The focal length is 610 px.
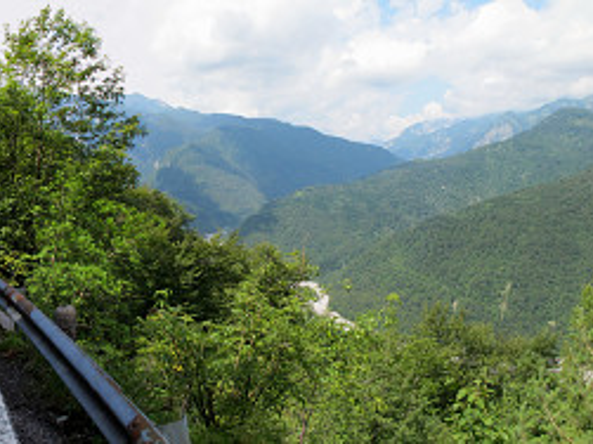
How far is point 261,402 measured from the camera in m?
9.71

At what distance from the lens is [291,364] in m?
9.75

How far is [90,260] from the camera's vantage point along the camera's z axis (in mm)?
12439

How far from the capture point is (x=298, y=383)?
1041cm

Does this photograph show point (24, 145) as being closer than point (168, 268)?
Yes

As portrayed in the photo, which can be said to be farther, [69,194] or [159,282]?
[159,282]

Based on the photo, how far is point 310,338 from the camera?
33.8 ft

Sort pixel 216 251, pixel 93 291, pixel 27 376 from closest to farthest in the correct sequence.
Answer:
pixel 27 376 < pixel 93 291 < pixel 216 251

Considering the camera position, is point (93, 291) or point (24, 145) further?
point (24, 145)

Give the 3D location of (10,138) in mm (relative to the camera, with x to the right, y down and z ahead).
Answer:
(-6451, -2015, 17109)

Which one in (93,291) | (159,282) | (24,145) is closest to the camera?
(93,291)

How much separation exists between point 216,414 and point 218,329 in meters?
1.18

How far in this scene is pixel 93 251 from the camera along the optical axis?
472 inches

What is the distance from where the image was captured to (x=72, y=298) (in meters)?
10.7

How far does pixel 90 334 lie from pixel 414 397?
11.6m

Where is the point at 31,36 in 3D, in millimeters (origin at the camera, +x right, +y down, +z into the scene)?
(-6421, -4796, 18279)

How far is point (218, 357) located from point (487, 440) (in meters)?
7.15

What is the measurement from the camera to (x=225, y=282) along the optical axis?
28.8 meters

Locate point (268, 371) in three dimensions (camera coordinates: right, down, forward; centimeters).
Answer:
(-31, 221, 948)

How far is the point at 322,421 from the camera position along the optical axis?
14737mm

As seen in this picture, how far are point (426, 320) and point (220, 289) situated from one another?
28.1 m

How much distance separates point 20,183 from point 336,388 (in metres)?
9.14

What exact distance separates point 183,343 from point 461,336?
4612 centimetres
